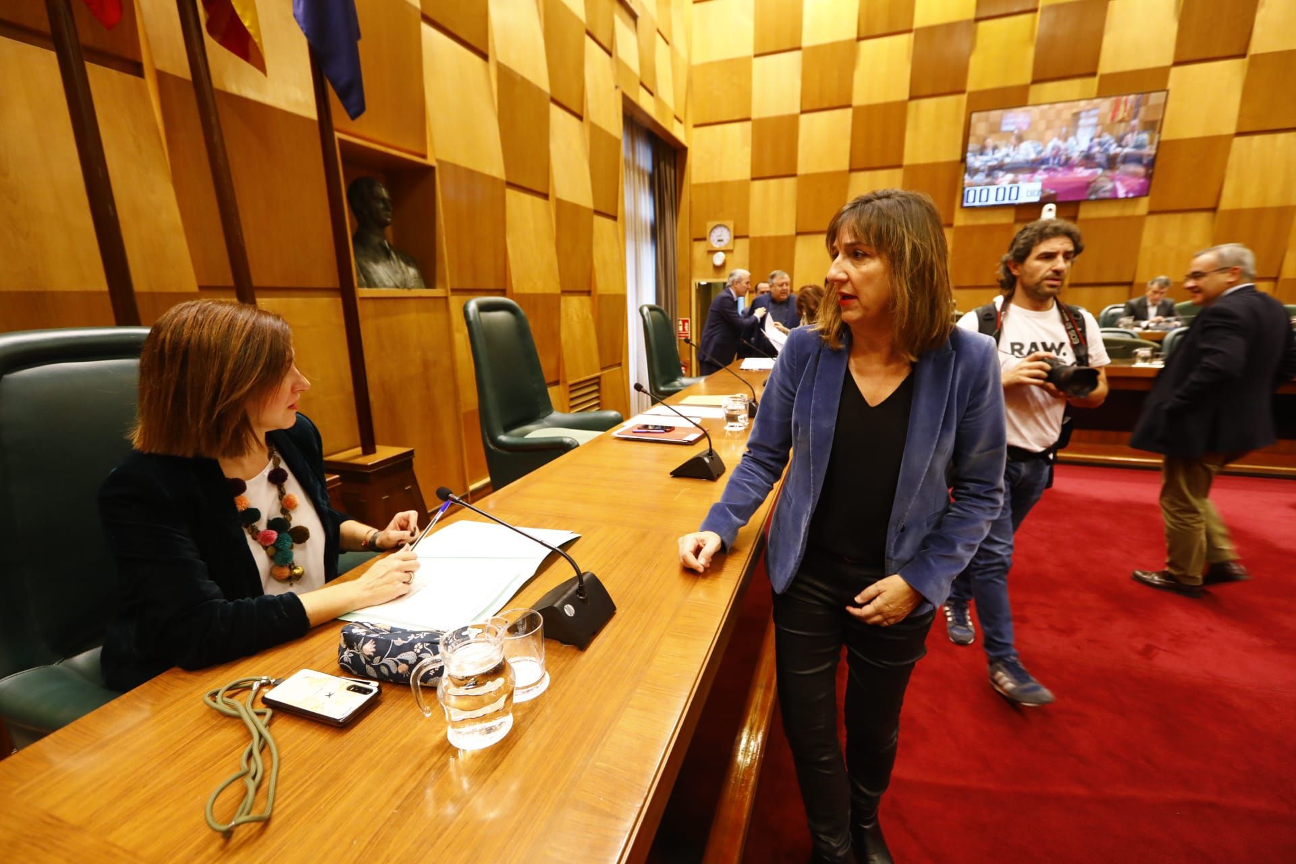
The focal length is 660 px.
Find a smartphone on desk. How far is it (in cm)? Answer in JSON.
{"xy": [323, 696], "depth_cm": 74.2}
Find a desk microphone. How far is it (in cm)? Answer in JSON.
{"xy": [567, 599], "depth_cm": 86.5}
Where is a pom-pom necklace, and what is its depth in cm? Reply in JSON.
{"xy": [274, 528], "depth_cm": 103.2}
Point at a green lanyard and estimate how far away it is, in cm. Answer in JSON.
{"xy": [249, 752], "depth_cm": 65.9}
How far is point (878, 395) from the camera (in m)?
1.043
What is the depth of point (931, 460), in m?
0.987
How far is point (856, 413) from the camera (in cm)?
104.7
